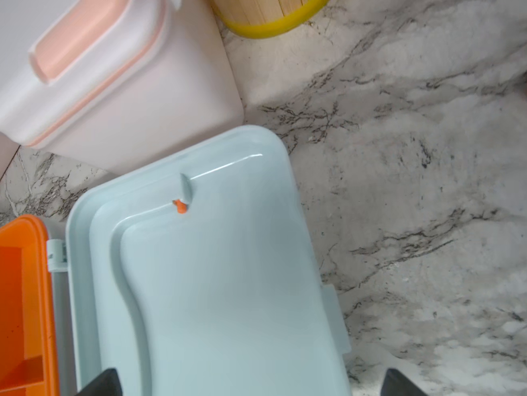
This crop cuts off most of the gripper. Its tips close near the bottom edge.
How far away along the pointing direction is the white latch located at (54, 245) from the gripper fingertips? No need to be exact. approximately 10cm
Left or right: where is the white latch located at (54, 245) relative to the jaws? left
